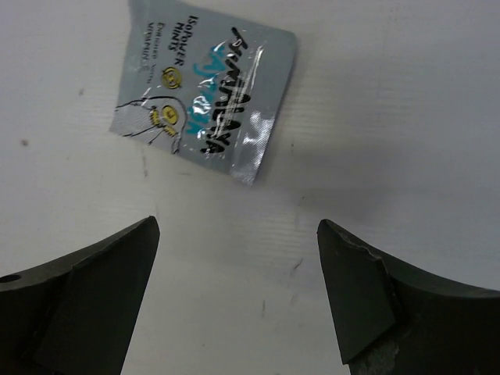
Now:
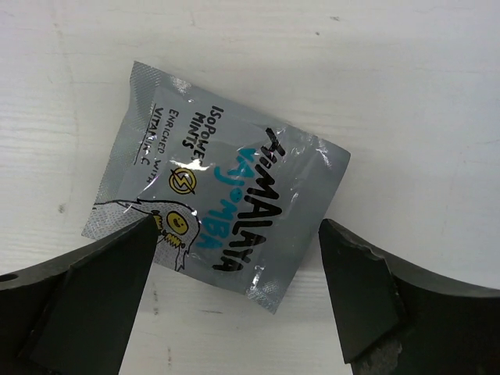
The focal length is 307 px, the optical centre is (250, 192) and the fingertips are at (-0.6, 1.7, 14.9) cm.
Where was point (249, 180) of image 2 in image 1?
[221, 73]
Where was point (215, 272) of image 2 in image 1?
[203, 155]
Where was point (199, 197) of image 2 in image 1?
[184, 90]
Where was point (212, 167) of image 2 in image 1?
[191, 64]
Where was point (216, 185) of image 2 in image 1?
[196, 79]
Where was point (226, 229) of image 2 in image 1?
[207, 116]
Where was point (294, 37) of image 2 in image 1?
out of view
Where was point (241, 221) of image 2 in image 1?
[219, 109]
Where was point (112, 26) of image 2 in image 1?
out of view
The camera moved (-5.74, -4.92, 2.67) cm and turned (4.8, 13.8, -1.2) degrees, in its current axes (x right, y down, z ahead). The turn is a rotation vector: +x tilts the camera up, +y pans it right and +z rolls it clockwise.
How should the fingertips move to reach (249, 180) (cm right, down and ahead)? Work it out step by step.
Match in image 1: (221, 73)
Lens distortion: small
Without the rotation = (221, 73) rotated by (-4.8, -13.8, 1.2) degrees = (147, 95)
Parallax in x = 147 − 249 = -102 px
Pixels from centre = 147 − 250 = -103 px
Depth = (focal length × move right − pixels from centre × move ahead) ÷ parallax = (307 × (-5.74) − (-103) × 2.67) ÷ (-102) = (-1762.18 − (-275.01)) ÷ (-102) = -1487.17 ÷ (-102) = 14.6 cm
Right of the camera = (x − centre x) × depth ÷ focal length = (249 − 250) × 14.6 ÷ 307 = 0.0 cm
Down from the camera = (y − centre y) × depth ÷ focal length = (180 − 192) × 14.6 ÷ 307 = -0.6 cm
Offset = (right, down, depth) − fingertips = (0.0, -0.6, 14.6) − (-0.6, 1.7, 14.9) = (0.6, -2.3, -0.3) cm
Would closing now pinch that exact spot? maybe
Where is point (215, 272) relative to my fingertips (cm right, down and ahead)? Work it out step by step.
Match in image 1: (203, 155)
Lens distortion: small
Without the rotation = (203, 155) rotated by (-4.8, -13.8, 1.2) degrees = (124, 178)
Parallax in y = 178 − 272 = -94 px
Pixels from centre = 178 − 192 = -14 px
Depth = (focal length × move down − pixels from centre × move ahead) ÷ parallax = (307 × (-4.92) − (-14) × 2.67) ÷ (-94) = (-1510.44 − (-37.38)) ÷ (-94) = -1473.06 ÷ (-94) = 15.7 cm
Right of the camera = (x − centre x) × depth ÷ focal length = (215 − 250) × 15.7 ÷ 307 = -1.8 cm
Down from the camera = (y − centre y) × depth ÷ focal length = (272 − 192) × 15.7 ÷ 307 = 4.1 cm
Offset = (right, down, depth) − fingertips = (-1.8, 4.1, 15.7) − (-0.6, 1.7, 14.9) = (-1.2, 2.4, 0.8) cm
Would closing now pinch that exact spot? no
